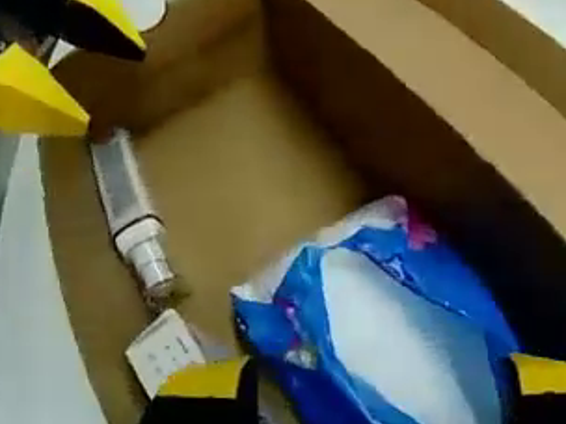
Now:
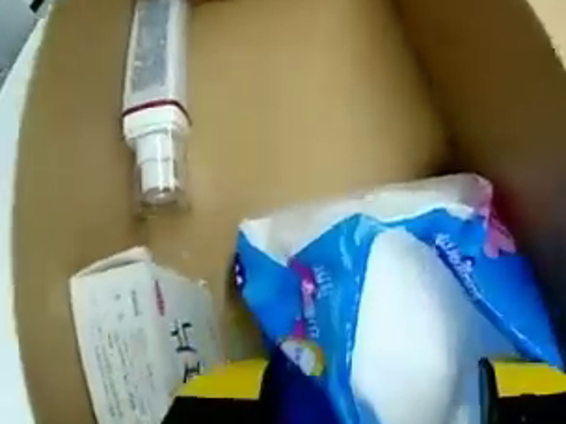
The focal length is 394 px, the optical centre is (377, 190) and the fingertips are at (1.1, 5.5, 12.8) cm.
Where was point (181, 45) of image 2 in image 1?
[139, 171]
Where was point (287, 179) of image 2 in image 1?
[252, 244]
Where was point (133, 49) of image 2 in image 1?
[102, 185]
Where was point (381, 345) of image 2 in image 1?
[355, 333]
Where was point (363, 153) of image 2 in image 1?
[301, 204]
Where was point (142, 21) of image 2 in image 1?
[102, 162]
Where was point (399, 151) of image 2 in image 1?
[329, 194]
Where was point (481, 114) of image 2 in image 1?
[379, 145]
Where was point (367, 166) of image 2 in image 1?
[307, 213]
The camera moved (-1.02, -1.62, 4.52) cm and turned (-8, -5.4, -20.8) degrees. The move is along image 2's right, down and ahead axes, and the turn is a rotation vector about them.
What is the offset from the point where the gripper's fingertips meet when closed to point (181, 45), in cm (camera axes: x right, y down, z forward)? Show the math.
Same point in image 1: (139, 171)
Lens distortion: too large to triangulate
Depth by eye ≈ 16.3 cm
Right of the camera ≈ -9.4 cm
Down from the camera ≈ -7.0 cm
From the fingertips = (right, down, depth) - fingertips = (-9.4, -7.0, 16.3) - (1.1, 5.5, 12.8) = (-10.5, -12.5, 3.5) cm
Between the fingers? no
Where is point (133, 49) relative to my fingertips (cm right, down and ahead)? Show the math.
Same point in image 1: (102, 185)
Lens distortion: too large to triangulate
Depth by eye ≈ 14.9 cm
Right of the camera ≈ -11.4 cm
Down from the camera ≈ -6.6 cm
From the fingertips = (right, down, depth) - fingertips = (-11.4, -6.6, 14.9) - (1.1, 5.5, 12.8) = (-12.5, -12.1, 2.1) cm
Between the fingers? no
